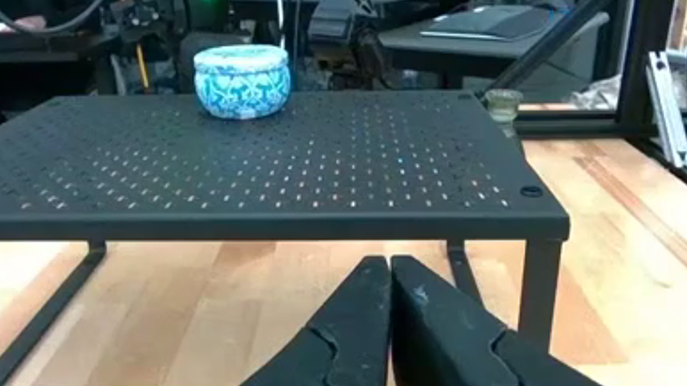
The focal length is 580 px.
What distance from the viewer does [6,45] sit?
1986mm

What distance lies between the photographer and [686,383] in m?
0.350

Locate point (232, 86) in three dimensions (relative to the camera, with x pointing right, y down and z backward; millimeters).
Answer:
(-72, -69, -369)

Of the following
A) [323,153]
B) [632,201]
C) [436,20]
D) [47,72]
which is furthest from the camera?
[47,72]

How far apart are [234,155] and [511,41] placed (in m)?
0.952

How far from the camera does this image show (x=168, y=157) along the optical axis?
1.030 ft

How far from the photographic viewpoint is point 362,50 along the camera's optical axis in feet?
2.257

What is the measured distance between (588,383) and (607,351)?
0.353 m

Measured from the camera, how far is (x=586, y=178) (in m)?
0.649

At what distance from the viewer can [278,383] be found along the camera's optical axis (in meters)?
0.061

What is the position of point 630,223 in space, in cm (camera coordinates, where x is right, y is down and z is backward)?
(27.1, 2.8, -54.8)

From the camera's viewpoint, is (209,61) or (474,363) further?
(209,61)

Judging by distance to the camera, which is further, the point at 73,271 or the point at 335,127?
the point at 73,271

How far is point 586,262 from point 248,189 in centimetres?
32.8

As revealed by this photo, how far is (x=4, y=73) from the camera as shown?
207.5 centimetres

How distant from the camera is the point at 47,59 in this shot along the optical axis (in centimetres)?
197.4

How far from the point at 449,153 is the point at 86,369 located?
0.869ft

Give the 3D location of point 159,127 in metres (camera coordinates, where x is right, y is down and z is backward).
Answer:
(-0.117, -0.042, -0.362)

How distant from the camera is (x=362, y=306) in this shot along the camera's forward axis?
8.2 cm

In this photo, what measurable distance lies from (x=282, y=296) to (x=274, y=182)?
7.21 inches

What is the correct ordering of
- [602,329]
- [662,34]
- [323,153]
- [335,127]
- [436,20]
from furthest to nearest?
[436,20], [662,34], [602,329], [335,127], [323,153]

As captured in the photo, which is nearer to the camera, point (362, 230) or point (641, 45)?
point (362, 230)

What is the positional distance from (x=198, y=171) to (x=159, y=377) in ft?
0.486
